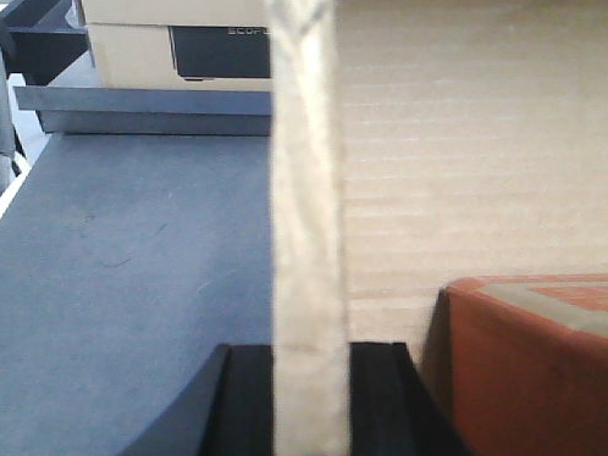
1. Distance between the box @ (498, 129) and pixel (354, 444) please
Roughly is fine. Reply in plain English. Not visible? Then just say "N/A".
It comes to 210 millimeters.
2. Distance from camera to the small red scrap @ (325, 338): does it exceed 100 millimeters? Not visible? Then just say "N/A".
N/A
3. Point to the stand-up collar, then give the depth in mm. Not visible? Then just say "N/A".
N/A
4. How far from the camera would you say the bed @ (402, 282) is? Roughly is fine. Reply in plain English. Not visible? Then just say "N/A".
N/A
